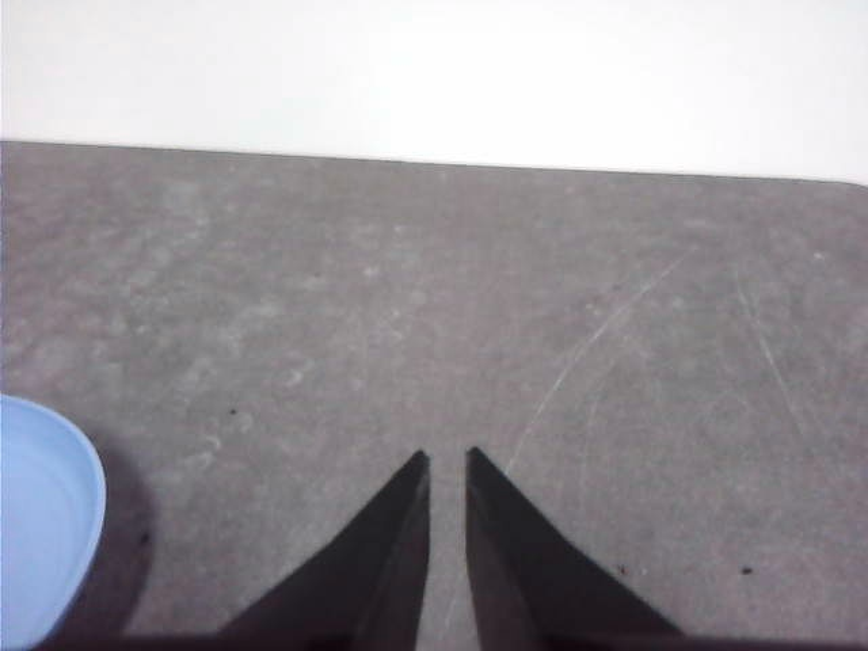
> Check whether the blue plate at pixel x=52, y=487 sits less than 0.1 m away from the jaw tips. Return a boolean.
False
